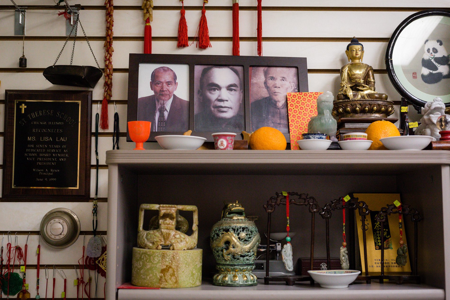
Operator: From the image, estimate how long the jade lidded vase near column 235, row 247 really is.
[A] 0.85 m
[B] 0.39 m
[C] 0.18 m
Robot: [C]
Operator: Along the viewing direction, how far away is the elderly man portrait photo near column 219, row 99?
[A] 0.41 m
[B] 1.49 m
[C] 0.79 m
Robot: [B]
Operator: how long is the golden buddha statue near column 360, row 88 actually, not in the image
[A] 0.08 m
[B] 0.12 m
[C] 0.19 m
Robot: [C]
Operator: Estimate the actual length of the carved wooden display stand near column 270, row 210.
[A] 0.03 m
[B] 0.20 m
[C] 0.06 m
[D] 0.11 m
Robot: [B]
